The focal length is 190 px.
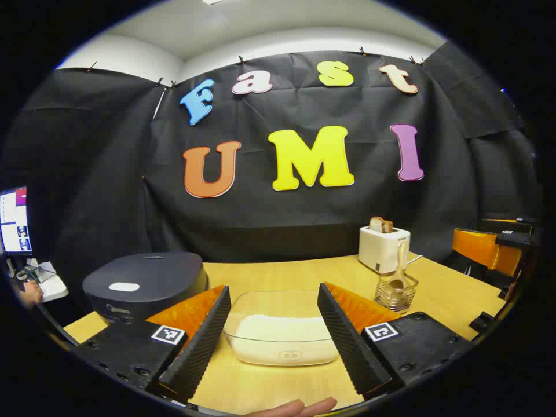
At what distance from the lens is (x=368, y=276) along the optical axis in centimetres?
51.7

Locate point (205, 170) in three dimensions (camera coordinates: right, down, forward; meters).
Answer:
(-0.357, -0.214, 0.846)

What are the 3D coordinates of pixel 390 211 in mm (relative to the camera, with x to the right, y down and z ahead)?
(475, 14, 677)

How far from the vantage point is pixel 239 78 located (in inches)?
31.68

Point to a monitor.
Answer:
(14,220)

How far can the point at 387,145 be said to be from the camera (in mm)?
647

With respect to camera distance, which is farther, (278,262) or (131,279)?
(278,262)

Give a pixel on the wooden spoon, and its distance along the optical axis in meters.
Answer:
[402,263], 0.328 meters

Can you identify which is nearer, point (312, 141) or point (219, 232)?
point (312, 141)

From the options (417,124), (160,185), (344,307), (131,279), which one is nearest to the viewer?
(344,307)

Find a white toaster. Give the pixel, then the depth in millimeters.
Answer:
(383,248), 496 millimeters

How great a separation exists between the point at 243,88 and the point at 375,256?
1.101 metres

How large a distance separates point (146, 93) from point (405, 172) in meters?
1.600

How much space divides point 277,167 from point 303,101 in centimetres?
39.5

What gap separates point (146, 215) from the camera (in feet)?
2.829

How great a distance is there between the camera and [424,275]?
0.411 meters

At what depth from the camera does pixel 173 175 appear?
0.857m

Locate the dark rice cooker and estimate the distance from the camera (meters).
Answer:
(144, 284), 0.184 meters

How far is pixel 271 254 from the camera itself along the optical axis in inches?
31.55

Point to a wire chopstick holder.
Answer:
(398, 293)

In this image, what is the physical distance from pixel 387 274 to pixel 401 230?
0.169 meters

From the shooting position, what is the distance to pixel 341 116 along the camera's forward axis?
693 mm
